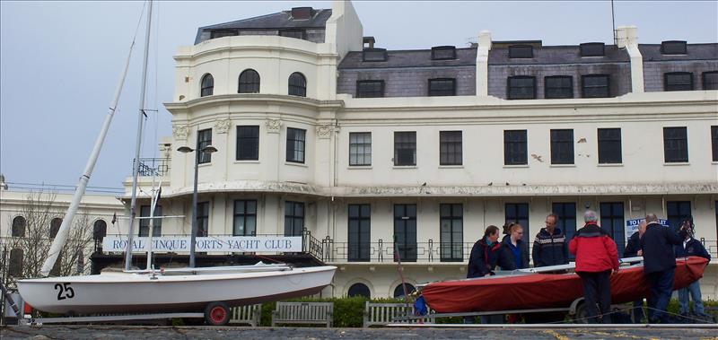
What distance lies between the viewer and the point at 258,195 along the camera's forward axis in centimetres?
4041

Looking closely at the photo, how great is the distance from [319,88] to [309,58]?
4.73 ft

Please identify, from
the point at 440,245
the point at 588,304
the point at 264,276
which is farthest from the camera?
the point at 440,245

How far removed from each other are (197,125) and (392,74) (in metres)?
9.39

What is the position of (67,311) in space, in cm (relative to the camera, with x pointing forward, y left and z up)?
(1839, 575, -280)

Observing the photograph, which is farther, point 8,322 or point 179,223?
point 179,223

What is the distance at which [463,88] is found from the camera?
42938 millimetres

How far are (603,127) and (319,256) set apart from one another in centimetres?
1381

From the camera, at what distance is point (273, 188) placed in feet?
130

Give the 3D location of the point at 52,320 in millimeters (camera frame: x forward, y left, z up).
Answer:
(17438, 5737, -2822)

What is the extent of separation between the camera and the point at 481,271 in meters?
17.2

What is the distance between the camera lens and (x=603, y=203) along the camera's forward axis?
41.1 meters

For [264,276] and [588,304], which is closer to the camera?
[588,304]

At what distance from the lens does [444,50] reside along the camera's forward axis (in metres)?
44.5

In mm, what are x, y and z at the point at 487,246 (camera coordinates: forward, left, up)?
(17328, -2396, -1419)

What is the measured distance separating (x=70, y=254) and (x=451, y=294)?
1593 inches

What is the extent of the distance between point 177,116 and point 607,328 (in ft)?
106

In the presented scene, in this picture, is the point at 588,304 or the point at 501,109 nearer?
the point at 588,304

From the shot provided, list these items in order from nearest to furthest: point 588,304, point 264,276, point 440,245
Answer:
point 588,304 < point 264,276 < point 440,245

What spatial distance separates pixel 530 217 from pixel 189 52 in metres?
17.5

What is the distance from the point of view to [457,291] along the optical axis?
611 inches

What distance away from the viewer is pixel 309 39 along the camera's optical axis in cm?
4475

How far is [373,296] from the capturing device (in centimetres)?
4088
